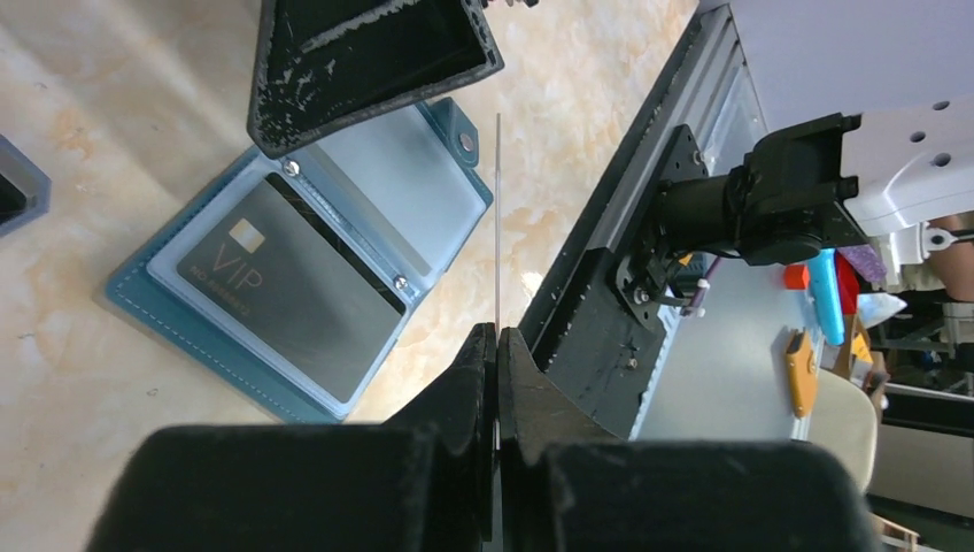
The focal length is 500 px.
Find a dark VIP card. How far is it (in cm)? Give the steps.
Position in the image: (272, 265)
Edges: (223, 219), (370, 366)
Apparent span = sqrt((370 - 223)^2 + (366 - 219)^2) = 208 px
Physical span: about 8.4 cm
Distance = focal length * physical span / apparent span = 500 * 8.4 / 208 = 20.2 cm
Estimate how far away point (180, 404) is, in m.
0.179
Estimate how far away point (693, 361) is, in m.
0.481
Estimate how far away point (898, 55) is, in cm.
53.2
